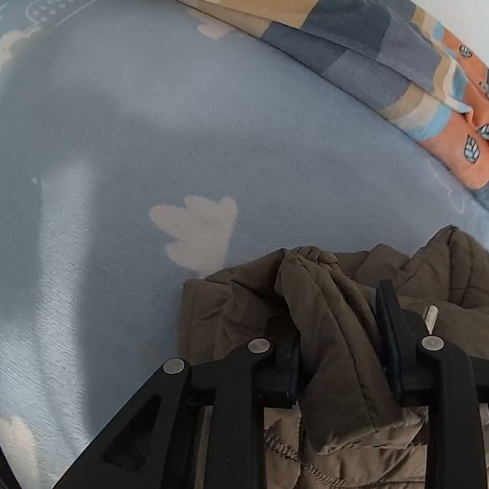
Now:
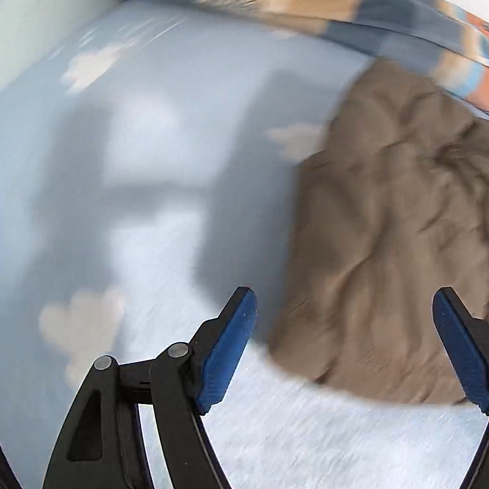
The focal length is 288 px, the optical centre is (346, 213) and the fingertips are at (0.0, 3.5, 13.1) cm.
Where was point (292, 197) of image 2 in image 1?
[177, 330]
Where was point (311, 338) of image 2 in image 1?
out of view
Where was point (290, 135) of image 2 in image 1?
[186, 222]
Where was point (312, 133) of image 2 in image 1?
[216, 219]
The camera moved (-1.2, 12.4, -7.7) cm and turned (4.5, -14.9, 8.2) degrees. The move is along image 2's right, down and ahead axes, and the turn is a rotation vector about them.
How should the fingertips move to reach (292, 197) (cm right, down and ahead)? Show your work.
In image 1: (177, 330)
Lens distortion: too large to triangulate
Estimated depth ~ 26.9 cm
Right of the camera = (x - centre x) * depth / focal length = (292 - 346) * 26.9 / 288 = -5.0 cm
Down from the camera = (y - centre y) * depth / focal length = (197 - 213) * 26.9 / 288 = -1.5 cm
Offset = (right, down, depth) - fingertips = (-5.0, -1.5, 26.9) - (0.0, 3.5, 13.1) = (-5.0, -5.0, 13.8) cm
Between the fingers? no
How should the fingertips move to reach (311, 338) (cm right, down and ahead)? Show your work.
In image 1: out of view, so can't triangulate
Estimated depth ~ 14.6 cm
Right of the camera ~ -1.9 cm
Down from the camera ~ 6.8 cm
Offset = (right, down, depth) - fingertips = (-1.9, 6.8, 14.6) - (0.0, 3.5, 13.1) = (-1.9, 3.3, 1.5) cm
Between the fingers? no
